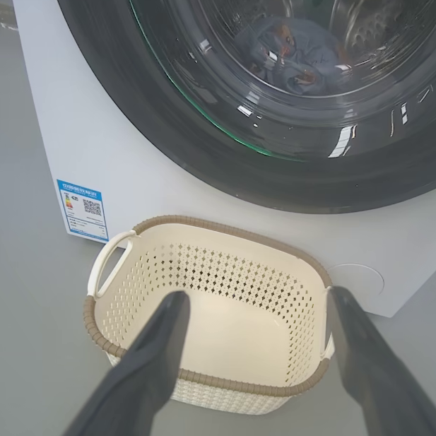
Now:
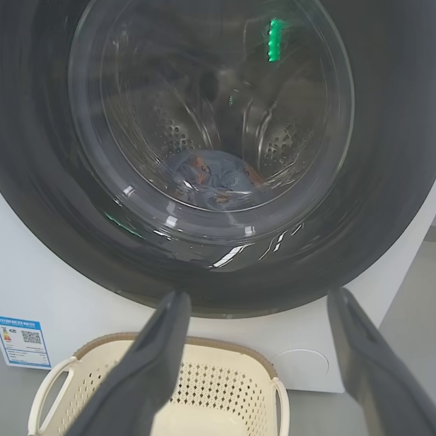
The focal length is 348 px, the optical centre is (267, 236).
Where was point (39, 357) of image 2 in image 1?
[99, 229]
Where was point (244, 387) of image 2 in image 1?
[294, 292]
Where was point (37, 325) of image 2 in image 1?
[98, 195]
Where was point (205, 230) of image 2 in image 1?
[283, 110]
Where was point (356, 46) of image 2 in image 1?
out of view
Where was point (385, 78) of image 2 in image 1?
out of view
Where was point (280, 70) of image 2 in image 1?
out of view
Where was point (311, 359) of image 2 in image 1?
[367, 276]
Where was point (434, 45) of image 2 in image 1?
out of view
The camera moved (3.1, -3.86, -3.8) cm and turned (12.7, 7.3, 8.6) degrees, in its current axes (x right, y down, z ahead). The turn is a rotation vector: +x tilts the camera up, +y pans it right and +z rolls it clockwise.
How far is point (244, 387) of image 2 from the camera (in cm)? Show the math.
Match in image 1: (294, 292)
Lens distortion: small
Without the rotation = (294, 292) rotated by (-12.7, -7.3, -8.6) degrees = (264, 373)
Shift in x = 264 - 244 = 20 px
Pixels from centre = 264 - 267 = -3 px
Depth = (focal length * move right - pixels from centre * move ahead) / shift = (348 * 3.1 - (-3) * (-3.8)) / 20 = (1078.8 - 11.4) / 20 = 1067.4 / 20 = 53.4 cm
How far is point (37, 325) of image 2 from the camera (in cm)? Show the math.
Match in image 1: (98, 195)
Lens distortion: too large to triangulate
Estimated depth ≈ 49.4 cm
